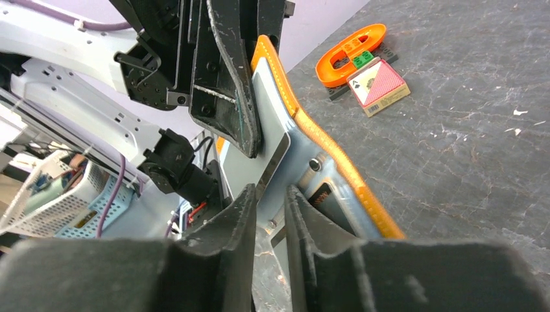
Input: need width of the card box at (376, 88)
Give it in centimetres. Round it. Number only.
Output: 7
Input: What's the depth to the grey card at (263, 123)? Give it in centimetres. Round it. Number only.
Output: 15
